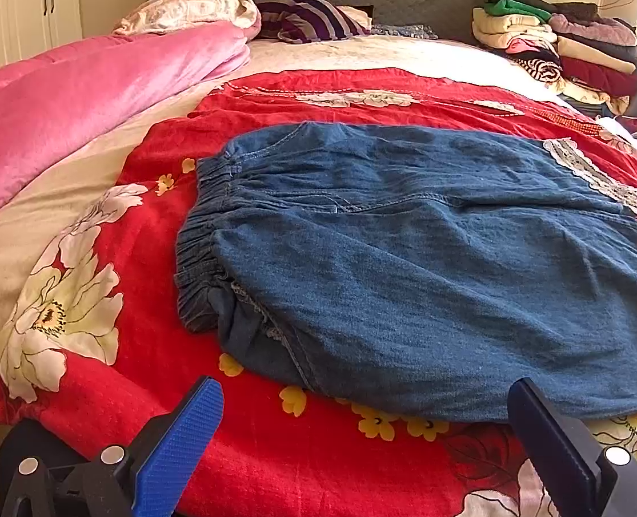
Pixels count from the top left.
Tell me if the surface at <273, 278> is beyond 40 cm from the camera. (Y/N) N.
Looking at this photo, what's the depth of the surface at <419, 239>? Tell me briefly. About 23.8 cm.
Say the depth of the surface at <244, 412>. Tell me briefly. About 17.5 cm from the camera.
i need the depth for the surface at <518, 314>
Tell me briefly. Looks like 18.9 cm.
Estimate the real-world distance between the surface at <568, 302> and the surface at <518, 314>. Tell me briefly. Close to 5.8 cm.
